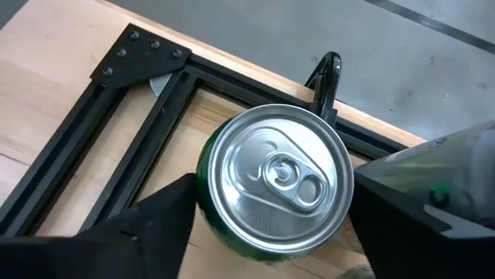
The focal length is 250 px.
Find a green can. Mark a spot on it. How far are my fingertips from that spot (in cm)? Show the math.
Where the fingertips would meet: pixel (272, 185), depth: about 11.0 cm
Green can: pixel (272, 186), depth: about 9.3 cm
Forward = object depth - fingertip depth = 9.3 - 11.0 = -1.7 cm
Right of the fingertips: about -0.1 cm
Down from the fingertips: about -0.3 cm
Straight-line distance = sqrt(forward^2 + right^2 + down^2) = sqrt((-1.7)^2 + (-0.1)^2 + (-0.3)^2) = 1.7 cm
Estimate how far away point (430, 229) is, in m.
0.06
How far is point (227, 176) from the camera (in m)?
0.09
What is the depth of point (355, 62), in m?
1.28
